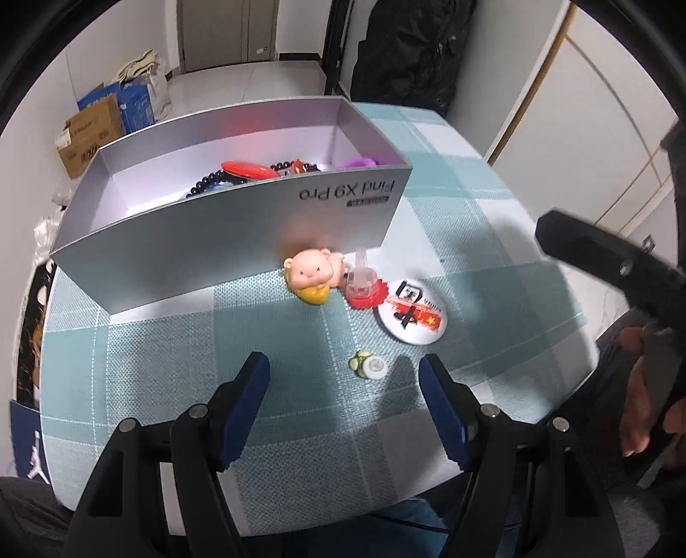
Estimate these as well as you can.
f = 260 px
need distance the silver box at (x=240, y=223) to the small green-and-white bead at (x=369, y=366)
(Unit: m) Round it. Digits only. 0.09
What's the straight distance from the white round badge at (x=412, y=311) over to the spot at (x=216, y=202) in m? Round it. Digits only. 0.11
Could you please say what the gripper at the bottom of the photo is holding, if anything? The gripper is open and isn't holding anything.
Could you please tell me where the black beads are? The black beads are inside the open grey box.
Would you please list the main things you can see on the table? An open grey box with items inside, a pink animal figurine, a small red and clear item, a round badge, and a small green-and-white item.
